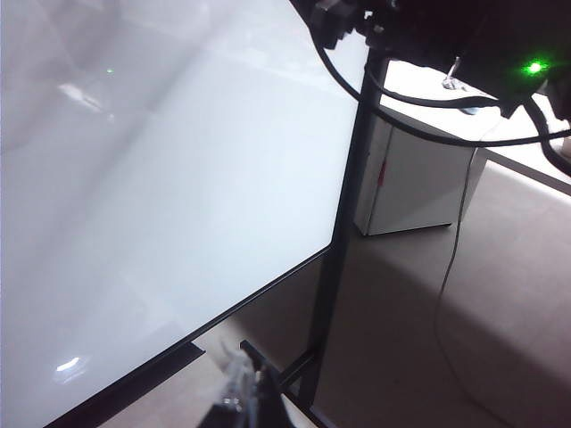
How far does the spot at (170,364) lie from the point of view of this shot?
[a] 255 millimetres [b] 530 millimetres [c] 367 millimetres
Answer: [b]
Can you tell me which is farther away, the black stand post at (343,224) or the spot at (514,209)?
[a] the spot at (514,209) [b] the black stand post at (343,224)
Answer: [a]
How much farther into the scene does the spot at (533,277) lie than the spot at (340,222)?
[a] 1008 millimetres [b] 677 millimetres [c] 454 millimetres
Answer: [a]
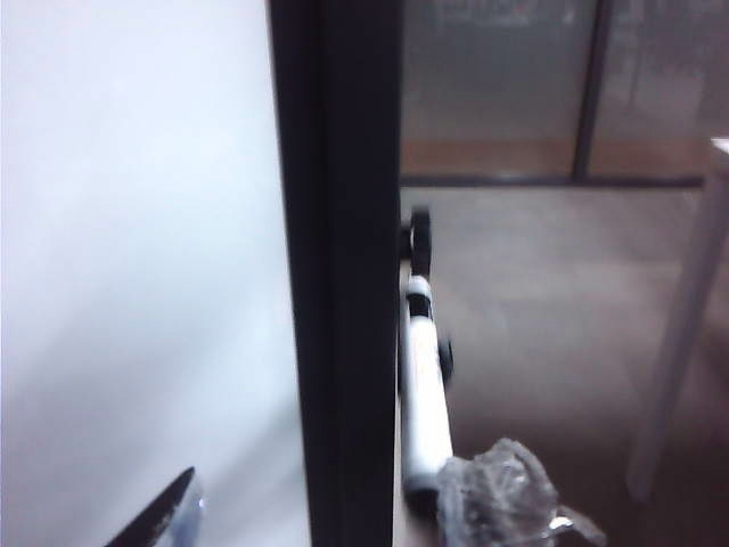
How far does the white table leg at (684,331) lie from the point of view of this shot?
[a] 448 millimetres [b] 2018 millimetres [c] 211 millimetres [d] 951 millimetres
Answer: [d]
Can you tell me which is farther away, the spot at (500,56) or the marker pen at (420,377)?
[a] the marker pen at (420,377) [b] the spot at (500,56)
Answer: [b]
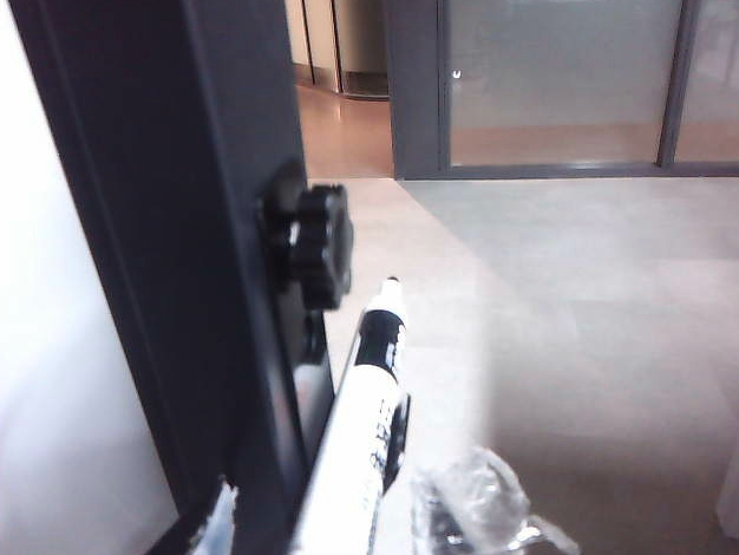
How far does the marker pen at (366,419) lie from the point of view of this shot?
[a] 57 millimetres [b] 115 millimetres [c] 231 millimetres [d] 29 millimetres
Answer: [b]
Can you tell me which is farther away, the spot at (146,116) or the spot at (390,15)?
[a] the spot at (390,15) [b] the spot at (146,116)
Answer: [a]
